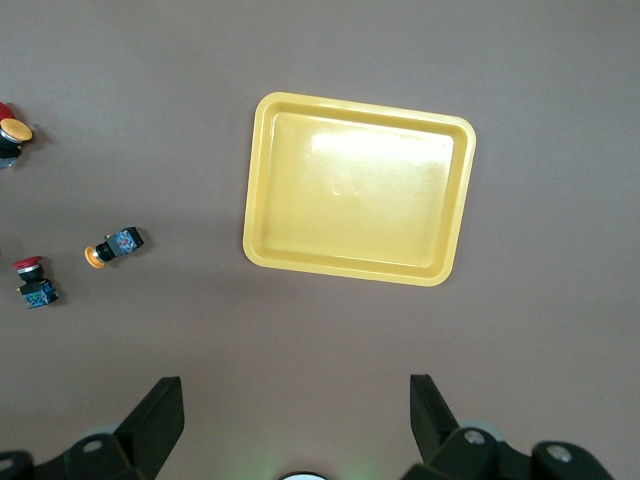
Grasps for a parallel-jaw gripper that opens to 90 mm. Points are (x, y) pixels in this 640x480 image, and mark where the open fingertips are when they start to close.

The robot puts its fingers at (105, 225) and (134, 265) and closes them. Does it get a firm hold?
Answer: Yes

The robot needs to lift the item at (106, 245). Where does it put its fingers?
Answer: [[109, 230], [126, 260]]

